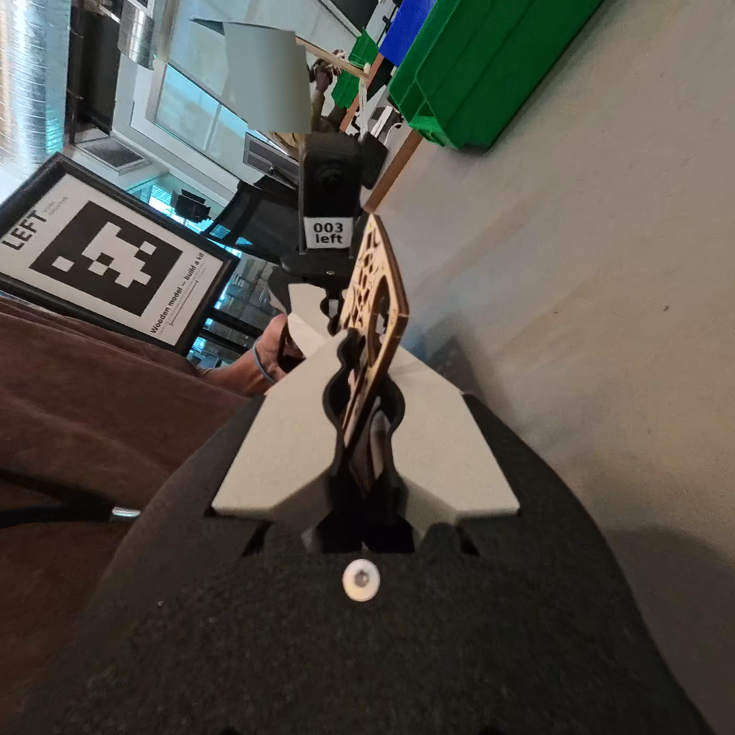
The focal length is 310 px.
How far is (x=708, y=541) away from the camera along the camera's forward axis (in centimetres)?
9.3

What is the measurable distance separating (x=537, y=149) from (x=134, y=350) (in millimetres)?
439

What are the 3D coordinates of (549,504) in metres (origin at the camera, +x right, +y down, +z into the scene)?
(0.038, 0.029, 0.065)

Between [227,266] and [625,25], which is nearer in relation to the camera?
[625,25]

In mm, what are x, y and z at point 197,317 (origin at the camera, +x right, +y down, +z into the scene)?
(-318, -93, 577)

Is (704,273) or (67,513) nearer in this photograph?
(704,273)

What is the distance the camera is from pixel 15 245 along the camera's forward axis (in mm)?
461

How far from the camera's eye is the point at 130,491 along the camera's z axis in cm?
23.4

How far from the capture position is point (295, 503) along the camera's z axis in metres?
0.066

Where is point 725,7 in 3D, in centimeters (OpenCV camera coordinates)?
(18.9, -19.1, 16.3)

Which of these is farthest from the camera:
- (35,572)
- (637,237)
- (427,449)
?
(35,572)

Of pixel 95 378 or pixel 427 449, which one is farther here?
pixel 95 378

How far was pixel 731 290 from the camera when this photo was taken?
0.370ft

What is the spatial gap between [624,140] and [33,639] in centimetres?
43.1

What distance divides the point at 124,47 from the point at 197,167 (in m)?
1.291

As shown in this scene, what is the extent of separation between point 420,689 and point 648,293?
169 mm

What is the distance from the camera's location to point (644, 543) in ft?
0.343

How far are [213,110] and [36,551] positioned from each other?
559.7 cm

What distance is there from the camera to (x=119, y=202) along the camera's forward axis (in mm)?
543

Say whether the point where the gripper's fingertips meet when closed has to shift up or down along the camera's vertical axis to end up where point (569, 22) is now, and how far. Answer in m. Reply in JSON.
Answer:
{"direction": "up", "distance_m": 0.281}

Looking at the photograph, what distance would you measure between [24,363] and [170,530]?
303mm

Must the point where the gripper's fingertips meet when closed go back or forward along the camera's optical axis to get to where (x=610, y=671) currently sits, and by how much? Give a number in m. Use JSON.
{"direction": "back", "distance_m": 0.112}

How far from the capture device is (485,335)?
0.694 feet

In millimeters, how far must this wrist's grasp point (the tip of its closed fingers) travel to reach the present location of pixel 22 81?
3949

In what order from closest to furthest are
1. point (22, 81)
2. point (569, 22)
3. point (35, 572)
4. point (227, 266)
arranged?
1. point (35, 572)
2. point (569, 22)
3. point (227, 266)
4. point (22, 81)

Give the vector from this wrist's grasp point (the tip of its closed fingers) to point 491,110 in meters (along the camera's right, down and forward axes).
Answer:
(0.121, -0.233, 0.146)

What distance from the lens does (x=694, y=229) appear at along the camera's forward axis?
13.1 centimetres
